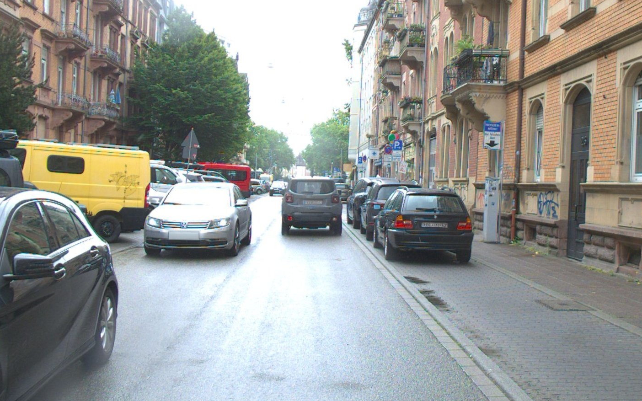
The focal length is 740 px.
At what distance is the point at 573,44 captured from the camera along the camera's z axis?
16.0m

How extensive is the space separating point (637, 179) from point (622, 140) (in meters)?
1.00

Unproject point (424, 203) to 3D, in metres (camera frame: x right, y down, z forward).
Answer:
(2.03, 0.05, 14.46)

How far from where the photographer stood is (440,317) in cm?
853

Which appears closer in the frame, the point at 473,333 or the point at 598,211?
the point at 473,333

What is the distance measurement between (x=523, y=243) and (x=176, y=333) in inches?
528

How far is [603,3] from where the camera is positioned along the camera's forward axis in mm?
14509

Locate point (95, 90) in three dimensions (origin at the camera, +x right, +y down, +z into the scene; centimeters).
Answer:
(-1504, -701, 4932)

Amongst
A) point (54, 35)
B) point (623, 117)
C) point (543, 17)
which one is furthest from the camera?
point (54, 35)

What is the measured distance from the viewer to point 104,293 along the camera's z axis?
237 inches

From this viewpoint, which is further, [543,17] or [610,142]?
[543,17]

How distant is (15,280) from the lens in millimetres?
4247

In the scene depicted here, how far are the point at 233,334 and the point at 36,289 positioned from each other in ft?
10.5

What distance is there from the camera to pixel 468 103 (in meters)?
22.7

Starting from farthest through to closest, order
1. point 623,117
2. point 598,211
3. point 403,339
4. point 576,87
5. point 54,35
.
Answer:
point 54,35 > point 576,87 > point 598,211 > point 623,117 > point 403,339

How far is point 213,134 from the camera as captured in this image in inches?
2251

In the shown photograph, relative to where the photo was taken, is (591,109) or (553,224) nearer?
(591,109)

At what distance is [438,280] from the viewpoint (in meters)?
11.7

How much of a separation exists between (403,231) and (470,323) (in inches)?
245

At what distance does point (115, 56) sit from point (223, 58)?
912 cm

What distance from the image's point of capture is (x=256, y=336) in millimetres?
7318

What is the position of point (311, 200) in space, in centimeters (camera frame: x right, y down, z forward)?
(-28, 2, 2097)

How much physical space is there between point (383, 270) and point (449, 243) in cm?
182
